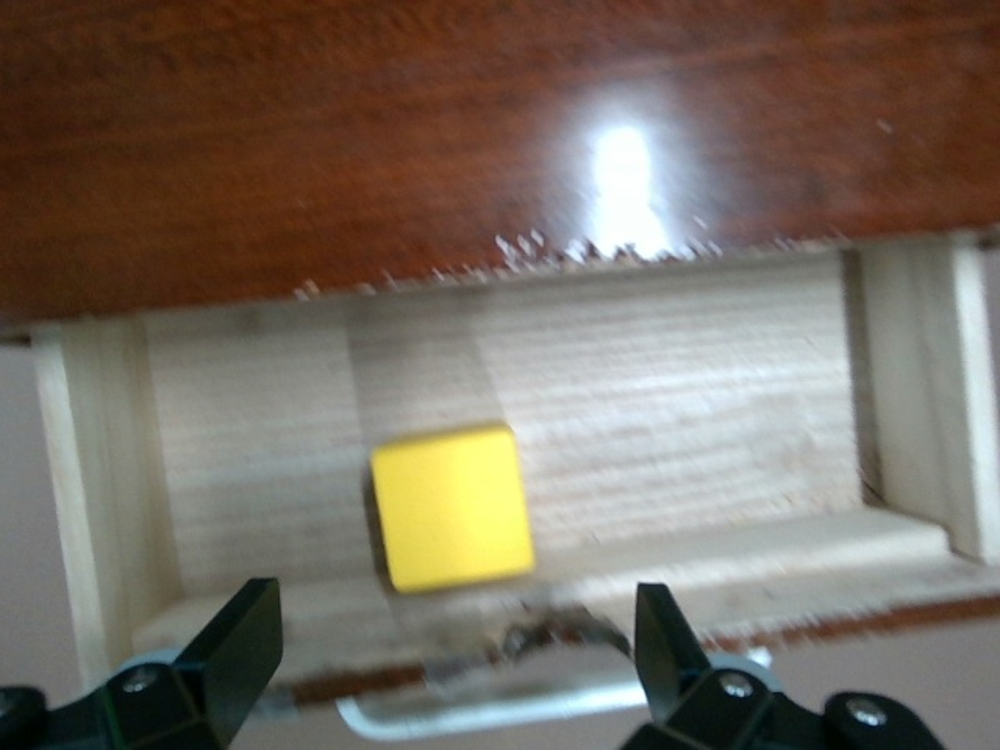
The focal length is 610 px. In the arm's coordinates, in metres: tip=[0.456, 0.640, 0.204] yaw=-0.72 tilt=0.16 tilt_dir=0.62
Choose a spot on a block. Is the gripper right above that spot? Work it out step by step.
Block: pixel (449, 488)
Where the gripper would land: (466, 557)
Gap right in the image ≈ -0.005 m
Gap up in the image ≈ 0.024 m
Image right, in the arm's axes = (cos(yaw), sin(yaw)) = (cos(-0.72), sin(-0.72)) = (0.752, -0.659)
Image up, in the arm's axes = (-sin(yaw), cos(yaw)) = (0.659, 0.752)
Move = gap right × image right + gap up × image up = -0.005 × (0.752, -0.659) + 0.024 × (0.659, 0.752) = (0.012, 0.021) m
Goal = tip + move = (0.456, 0.640) + (0.012, 0.021) = (0.468, 0.661) m
Distance to move = √(0.012² + 0.021²) = 0.024 m
Lined up (within 0.02 m)? 0.024 ≥ 0.02, so no
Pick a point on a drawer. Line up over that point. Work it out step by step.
Drawer: pixel (758, 433)
Where the gripper would land: (466, 557)
Gap right in the image ≈ 0.125 m
Gap up in the image ≈ 0.038 m
Image right, in the arm's axes = (cos(yaw), sin(yaw)) = (cos(-0.72), sin(-0.72)) = (0.752, -0.659)
Image up, in the arm's axes = (-sin(yaw), cos(yaw)) = (0.659, 0.752)
Move = gap right × image right + gap up × image up = 0.125 × (0.752, -0.659) + 0.038 × (0.659, 0.752) = (0.119, -0.054) m
Goal = tip + move = (0.456, 0.640) + (0.119, -0.054) = (0.575, 0.586) m
Distance to move = √(0.119² + (-0.054)²) = 0.131 m
Lined up before the move (within 0.02 m)? 0.131 ≥ 0.02, so no
